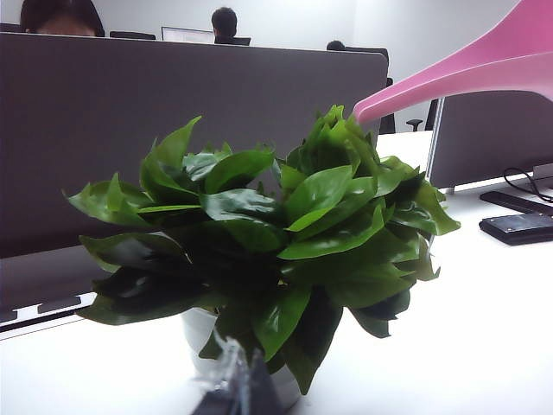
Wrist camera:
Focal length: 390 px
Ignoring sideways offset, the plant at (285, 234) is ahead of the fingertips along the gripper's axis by 14.5 cm.
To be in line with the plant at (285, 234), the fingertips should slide 0.9 cm right.
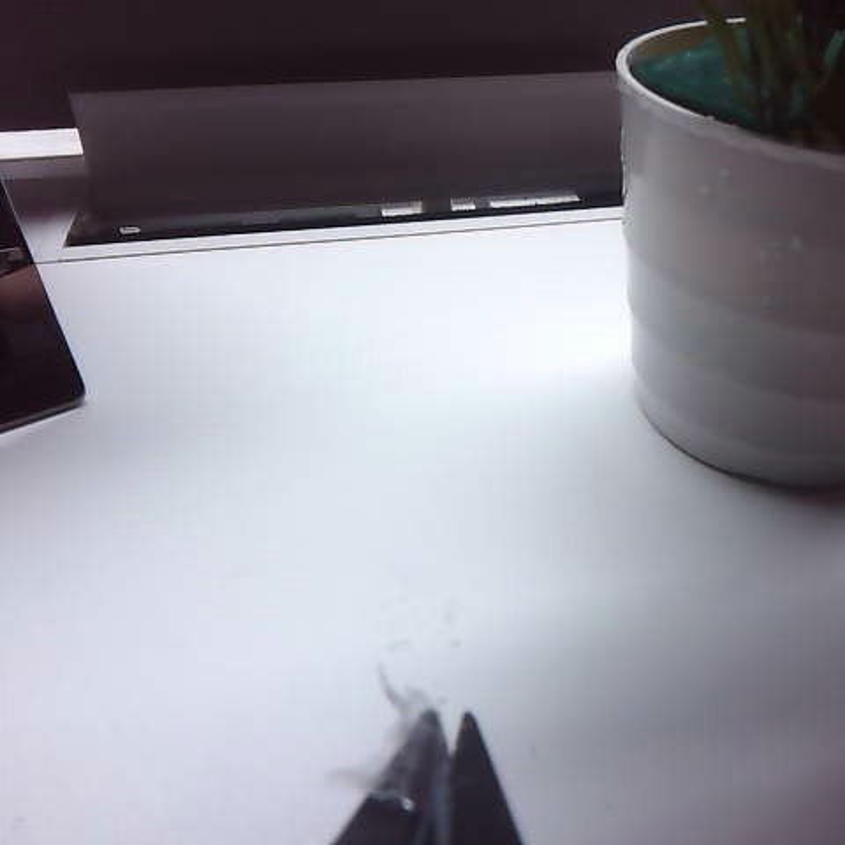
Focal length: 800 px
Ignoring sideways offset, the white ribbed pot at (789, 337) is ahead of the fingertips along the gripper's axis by 17.0 cm.
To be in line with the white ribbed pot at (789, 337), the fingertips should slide 9.2 cm right.
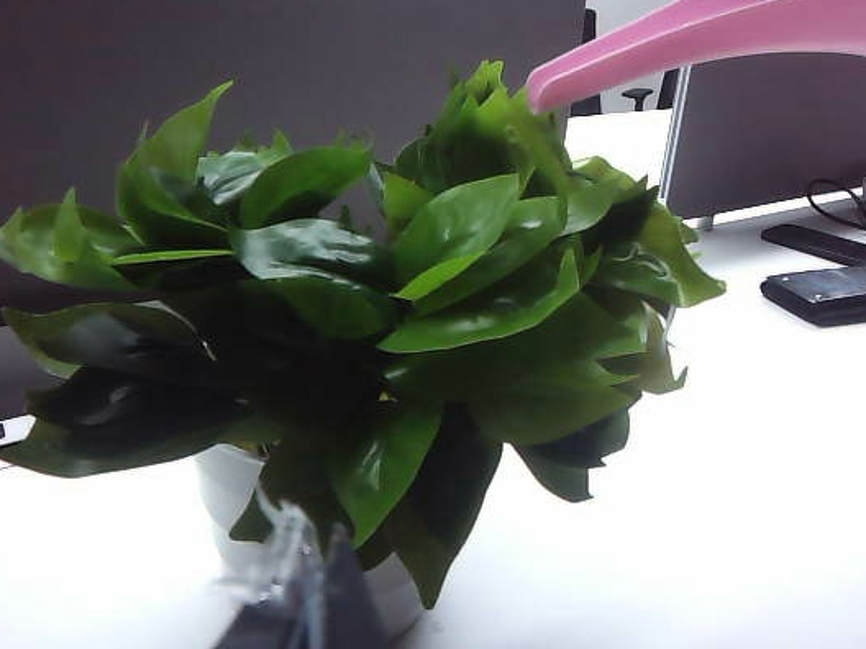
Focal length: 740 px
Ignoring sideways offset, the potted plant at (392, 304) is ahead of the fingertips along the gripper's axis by 14.6 cm.
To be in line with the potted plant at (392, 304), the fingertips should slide 0.9 cm right.
